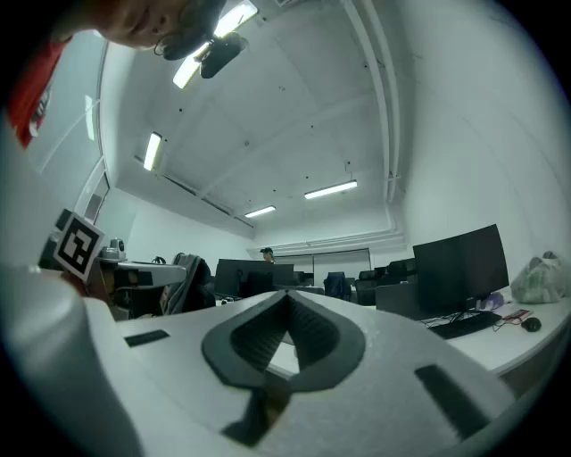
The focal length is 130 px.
- Distance of the spot at (x=391, y=122) from the lens? Tell me briefly.
- Roughly 1.52 m from the viewpoint.
- quick check: the spot at (x=234, y=195) or the spot at (x=401, y=217) closer to cam? Tell me briefly.
- It looks like the spot at (x=401, y=217) is nearer.
- What's the z-distance of the spot at (x=366, y=236) from the camera? Tell me briefly.
- That's 3.12 m.
